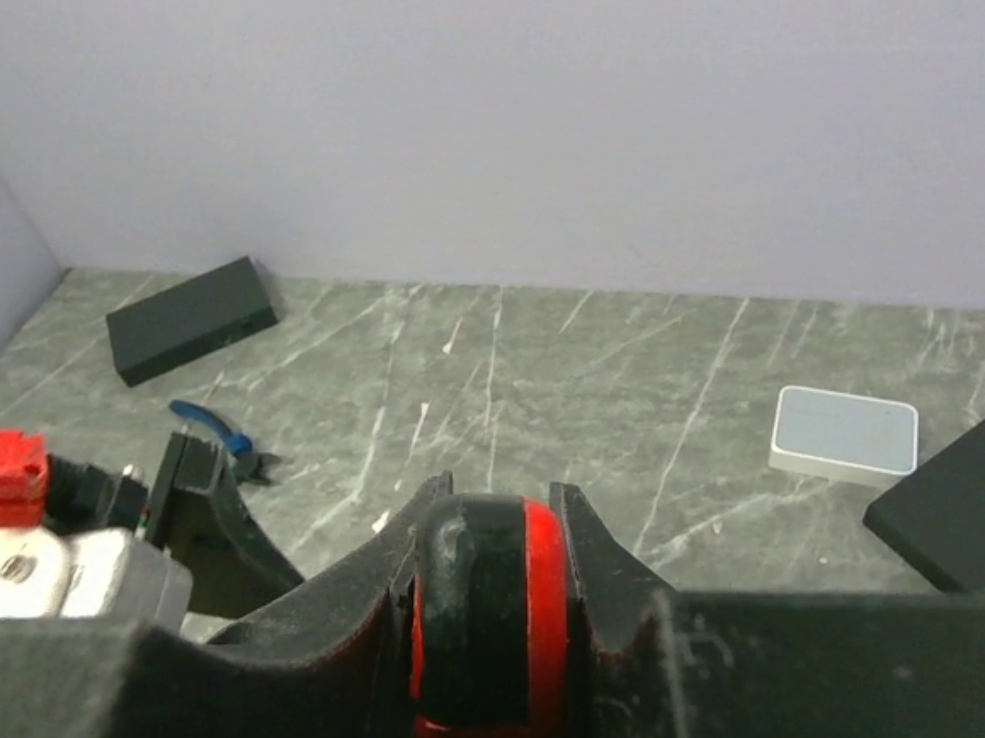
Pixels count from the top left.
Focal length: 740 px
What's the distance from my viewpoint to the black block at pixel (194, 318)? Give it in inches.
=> Looks like 29.4in.
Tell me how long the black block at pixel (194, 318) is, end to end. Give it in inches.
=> 6.3in, roughly.
